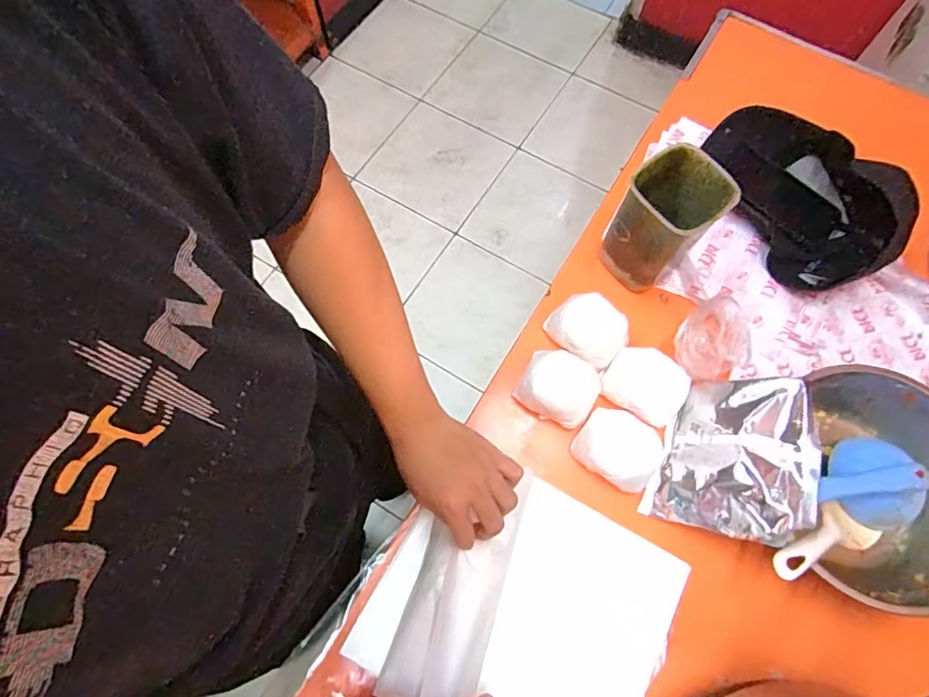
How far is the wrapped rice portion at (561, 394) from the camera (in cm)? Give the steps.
Endpoints: (524, 371), (592, 407)
True size ≈ 8.9 cm
Size in pixels = sqrt((592 - 524)^2 + (407 - 371)^2) = 77 px
Focal length ≈ 510 px
Distance = focal length * true size / size in pixels = 510 * 8.9 / 77 = 58.9 cm
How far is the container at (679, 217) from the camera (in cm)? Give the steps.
Endpoints: (606, 267), (715, 161)
True size ≈ 18.0 cm
Size in pixels = sqrt((715 - 606)^2 + (267 - 161)^2) = 152 px
Distance = focal length * true size / size in pixels = 510 * 18.0 / 152 = 60.4 cm
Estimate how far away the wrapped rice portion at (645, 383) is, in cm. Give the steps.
Endpoints: (612, 361), (681, 406)
True size ≈ 9.5 cm
Size in pixels = sqrt((681 - 612)^2 + (406 - 361)^2) = 82 px
Distance = focal length * true size / size in pixels = 510 * 9.5 / 82 = 59.1 cm
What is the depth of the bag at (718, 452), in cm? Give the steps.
Endpoints: (637, 508), (817, 508)
True size ≈ 18.5 cm
Size in pixels = 817 - 637 = 180 px
Distance = focal length * true size / size in pixels = 510 * 18.5 / 180 = 52.4 cm
